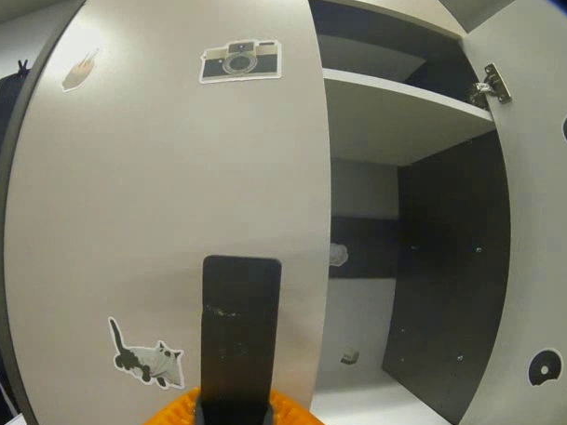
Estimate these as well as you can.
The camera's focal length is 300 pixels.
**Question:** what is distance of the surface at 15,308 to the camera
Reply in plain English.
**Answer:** The camera is separated from the surface at 15,308 by 0.119 m.

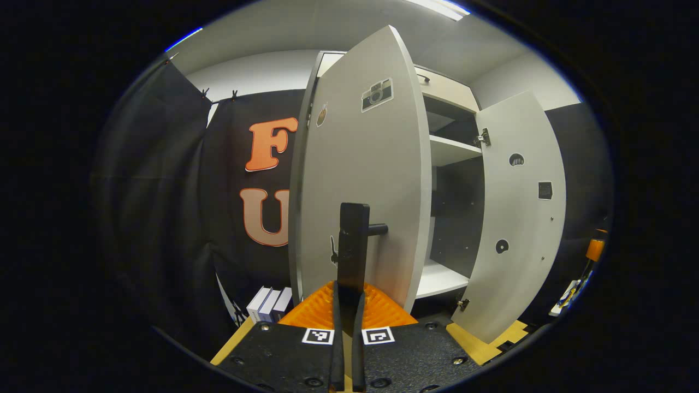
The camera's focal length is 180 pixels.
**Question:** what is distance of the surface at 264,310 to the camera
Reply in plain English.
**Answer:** The camera is separated from the surface at 264,310 by 0.112 m.

